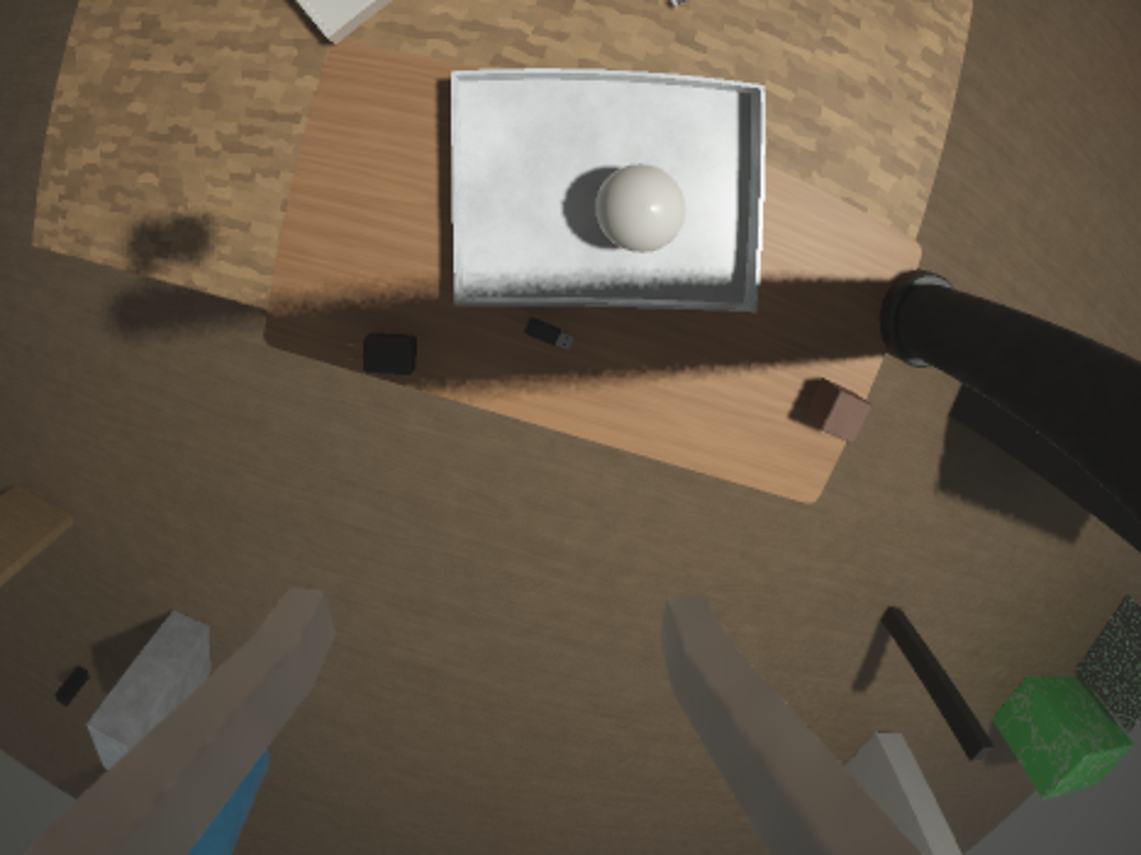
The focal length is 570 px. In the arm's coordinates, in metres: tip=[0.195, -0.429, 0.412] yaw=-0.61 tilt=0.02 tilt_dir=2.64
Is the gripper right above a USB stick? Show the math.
USB stick: pixel (549, 334)
Where the gripper would land: (533, 312)
Error right in the image ≈ 0.014 m
Error up in the image ≈ -0.017 m
Image right, in the arm's axes = (cos(yaw), sin(yaw)) = (cos(-0.61), sin(-0.61)) = (0.820, -0.573)
Image up, in the arm's axes = (-sin(yaw), cos(yaw)) = (0.573, 0.820)
Move = error right × image right + error up × image up = 0.014 × (0.820, -0.573) + (-0.017) × (0.573, 0.820) = (0.002, -0.022) m
Goal = tip + move = (0.195, -0.429) + (0.002, -0.022) = (0.197, -0.451) m
Length of the move = √(0.002² + (-0.022)²) = 0.022 m
Lined up (within 0.02 m)? 0.022 ≥ 0.02, so no
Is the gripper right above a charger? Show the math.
Charger: pixel (388, 354)
Where the gripper would land: (533, 312)
Error right in the image ≈ -0.116 m
Error up in the image ≈ -0.030 m
Image right, in the arm's axes = (cos(yaw), sin(yaw)) = (cos(-0.61), sin(-0.61)) = (0.820, -0.573)
Image up, in the arm's axes = (-sin(yaw), cos(yaw)) = (0.573, 0.820)
Move = error right × image right + error up × image up = -0.116 × (0.820, -0.573) + (-0.030) × (0.573, 0.820) = (-0.112, 0.042) m
Goal = tip + move = (0.195, -0.429) + (-0.112, 0.042) = (0.083, -0.387) m
Length of the move = √((-0.112)² + 0.042²) = 0.120 m
Lined up (within 0.02 m)? 0.120 ≥ 0.02, so no
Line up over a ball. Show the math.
Ball: pixel (639, 208)
Where the gripper would land: (533, 312)
Error right in the image ≈ 0.074 m
Error up in the image ≈ 0.086 m
Image right, in the arm's axes = (cos(yaw), sin(yaw)) = (cos(-0.61), sin(-0.61)) = (0.820, -0.573)
Image up, in the arm's axes = (-sin(yaw), cos(yaw)) = (0.573, 0.820)
Move = error right × image right + error up × image up = 0.074 × (0.820, -0.573) + 0.086 × (0.573, 0.820) = (0.110, 0.028) m
Goal = tip + move = (0.195, -0.429) + (0.110, 0.028) = (0.305, -0.401) m
Length of the move = √(0.110² + 0.028²) = 0.114 m
Lined up before moving (within 0.02 m)? 0.114 ≥ 0.02, so no
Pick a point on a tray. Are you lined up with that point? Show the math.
Tray: pixel (557, 169)
Where the gripper would land: (533, 312)
Error right in the image ≈ 0.019 m
Error up in the image ≈ 0.117 m
Image right, in the arm's axes = (cos(yaw), sin(yaw)) = (cos(-0.61), sin(-0.61)) = (0.820, -0.573)
Image up, in the arm's axes = (-sin(yaw), cos(yaw)) = (0.573, 0.820)
Move = error right × image right + error up × image up = 0.019 × (0.820, -0.573) + 0.117 × (0.573, 0.820) = (0.083, 0.085) m
Goal = tip + move = (0.195, -0.429) + (0.083, 0.085) = (0.278, -0.344) m
Length of the move = √(0.083² + 0.085²) = 0.119 m
Lined up (within 0.02 m)? 0.119 ≥ 0.02, so no
